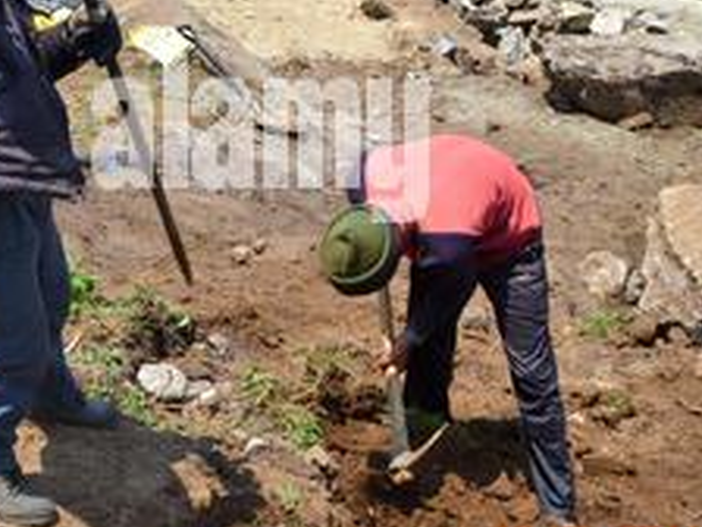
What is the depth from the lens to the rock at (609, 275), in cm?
548.8
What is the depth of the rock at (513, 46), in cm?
800.8
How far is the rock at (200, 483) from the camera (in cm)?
346.6
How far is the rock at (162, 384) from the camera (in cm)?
393.9
